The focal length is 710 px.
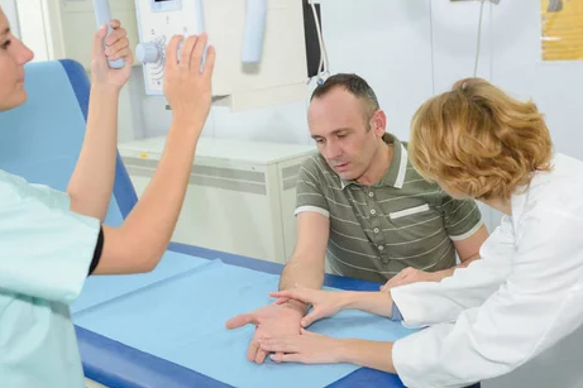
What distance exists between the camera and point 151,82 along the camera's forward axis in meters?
1.30

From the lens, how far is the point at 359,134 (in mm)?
1744

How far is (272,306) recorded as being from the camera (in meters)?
1.43

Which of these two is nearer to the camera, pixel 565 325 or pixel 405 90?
pixel 565 325

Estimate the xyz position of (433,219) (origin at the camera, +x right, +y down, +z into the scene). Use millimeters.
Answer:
(355, 63, 1780)

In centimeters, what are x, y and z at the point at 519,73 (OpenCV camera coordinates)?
(69, -37, 216)

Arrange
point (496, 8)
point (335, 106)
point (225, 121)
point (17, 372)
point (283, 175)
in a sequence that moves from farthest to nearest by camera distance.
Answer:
point (225, 121) → point (283, 175) → point (496, 8) → point (335, 106) → point (17, 372)

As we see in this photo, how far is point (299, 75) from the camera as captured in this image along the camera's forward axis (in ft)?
4.52

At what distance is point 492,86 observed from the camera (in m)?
1.20

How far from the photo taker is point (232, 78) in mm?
1255

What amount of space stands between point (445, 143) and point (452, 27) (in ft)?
3.99

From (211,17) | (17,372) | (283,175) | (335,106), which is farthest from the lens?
(283,175)

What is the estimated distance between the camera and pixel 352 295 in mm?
1424

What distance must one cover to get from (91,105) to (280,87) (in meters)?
0.37

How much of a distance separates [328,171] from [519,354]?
84 centimetres

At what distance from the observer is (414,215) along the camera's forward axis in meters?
1.77

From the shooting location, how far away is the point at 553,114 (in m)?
2.13

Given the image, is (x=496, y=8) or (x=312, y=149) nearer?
(x=496, y=8)

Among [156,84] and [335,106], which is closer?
[156,84]

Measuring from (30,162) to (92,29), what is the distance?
130 cm

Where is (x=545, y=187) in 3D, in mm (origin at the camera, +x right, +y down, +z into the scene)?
(412, -10, 1153)

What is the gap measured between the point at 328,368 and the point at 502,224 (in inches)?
16.7

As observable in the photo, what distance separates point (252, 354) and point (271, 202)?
1.31 metres
